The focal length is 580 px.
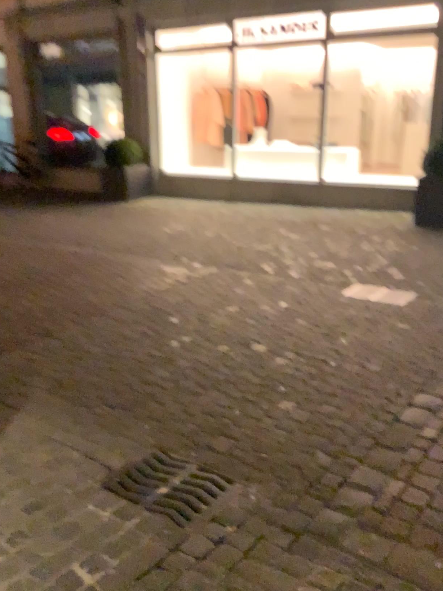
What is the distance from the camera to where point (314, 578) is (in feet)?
6.06

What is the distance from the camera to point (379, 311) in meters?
4.14

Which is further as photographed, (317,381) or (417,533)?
(317,381)

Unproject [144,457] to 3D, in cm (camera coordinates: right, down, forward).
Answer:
(-34, 71, 254)

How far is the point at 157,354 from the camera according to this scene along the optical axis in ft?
11.6

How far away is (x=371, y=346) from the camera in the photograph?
3538 mm

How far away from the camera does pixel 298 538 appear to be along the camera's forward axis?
2.02 meters

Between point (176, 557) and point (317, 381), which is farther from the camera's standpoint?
point (317, 381)

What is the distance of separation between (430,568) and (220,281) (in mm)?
3237

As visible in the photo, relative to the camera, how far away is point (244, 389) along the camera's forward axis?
10.1ft

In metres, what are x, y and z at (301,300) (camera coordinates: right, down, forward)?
(0.60, 0.04, 4.39)

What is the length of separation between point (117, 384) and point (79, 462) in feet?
2.40

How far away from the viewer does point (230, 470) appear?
2431 mm

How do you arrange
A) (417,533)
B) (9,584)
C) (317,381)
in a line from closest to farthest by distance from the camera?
(9,584) → (417,533) → (317,381)

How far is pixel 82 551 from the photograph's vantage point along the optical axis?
6.40 ft

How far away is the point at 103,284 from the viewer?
4.90 m

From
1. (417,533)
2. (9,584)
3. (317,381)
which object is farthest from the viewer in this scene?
(317,381)

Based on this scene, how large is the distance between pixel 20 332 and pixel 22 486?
1.78 meters

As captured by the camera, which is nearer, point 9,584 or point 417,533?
point 9,584

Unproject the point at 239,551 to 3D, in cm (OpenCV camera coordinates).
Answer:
(6, 87, 196)

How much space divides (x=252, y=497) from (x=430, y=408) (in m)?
1.08

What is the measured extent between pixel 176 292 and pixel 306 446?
91.0 inches

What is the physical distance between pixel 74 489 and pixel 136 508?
0.93 ft
